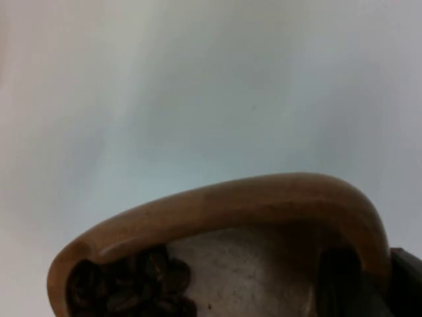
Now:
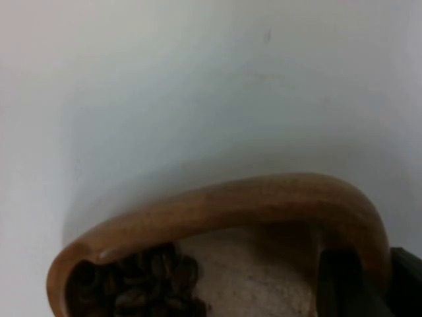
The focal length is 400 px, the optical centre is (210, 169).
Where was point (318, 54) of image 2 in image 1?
[279, 107]
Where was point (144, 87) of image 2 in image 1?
[196, 103]
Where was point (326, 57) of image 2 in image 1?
[282, 109]
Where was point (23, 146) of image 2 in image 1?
[131, 117]
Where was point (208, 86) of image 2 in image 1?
[226, 109]
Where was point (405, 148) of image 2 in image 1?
[310, 160]
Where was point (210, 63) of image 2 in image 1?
[229, 99]
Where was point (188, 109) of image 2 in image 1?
[214, 118]
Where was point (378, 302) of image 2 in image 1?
on the gripper
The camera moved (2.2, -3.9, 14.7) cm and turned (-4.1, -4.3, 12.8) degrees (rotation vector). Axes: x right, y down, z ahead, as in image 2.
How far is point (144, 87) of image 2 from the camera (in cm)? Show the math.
Match in image 1: (196, 103)
Lens distortion: small
Without the rotation = (196, 103) rotated by (4.1, 4.3, -12.8) degrees = (208, 75)
Shift in x = 208 - 144 = 64 px
Pixels from centre = 208 - 210 = -2 px
Depth = (focal length * move right - pixels from centre * move ahead) / shift = (400 * 2.2 - (-2) * 14.7) / 64 = (880 - (-29.4)) / 64 = 909.4 / 64 = 14.2 cm
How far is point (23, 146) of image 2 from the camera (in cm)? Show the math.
Match in image 1: (131, 117)
Lens distortion: small
Without the rotation = (131, 117) rotated by (4.1, 4.3, -12.8) degrees = (148, 104)
Shift in x = 148 - 23 = 125 px
Pixels from centre = 148 - 210 = -62 px
Depth = (focal length * move right - pixels from centre * move ahead) / shift = (400 * 2.2 - (-62) * 14.7) / 125 = (880 - (-911.4)) / 125 = 1791.4 / 125 = 14.3 cm
